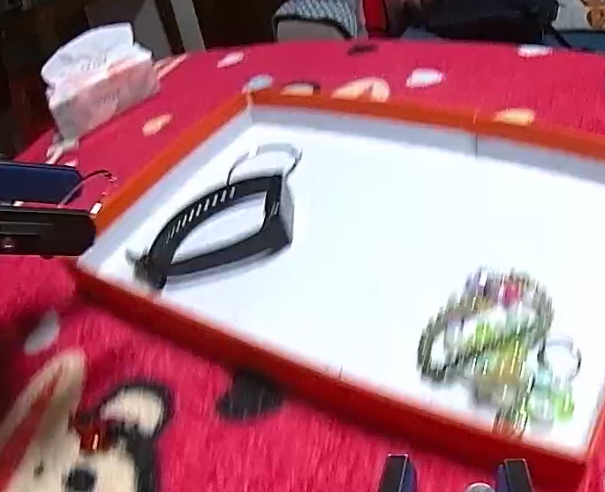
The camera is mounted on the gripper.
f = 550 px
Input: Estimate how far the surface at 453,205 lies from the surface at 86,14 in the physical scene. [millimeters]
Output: 3131 mm
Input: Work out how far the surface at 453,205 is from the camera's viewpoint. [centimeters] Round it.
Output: 29 cm
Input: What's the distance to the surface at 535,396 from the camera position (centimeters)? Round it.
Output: 18 cm
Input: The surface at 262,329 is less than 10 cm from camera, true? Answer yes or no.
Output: no
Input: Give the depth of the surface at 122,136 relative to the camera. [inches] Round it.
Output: 20 in
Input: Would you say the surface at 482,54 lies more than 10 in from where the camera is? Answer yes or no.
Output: yes
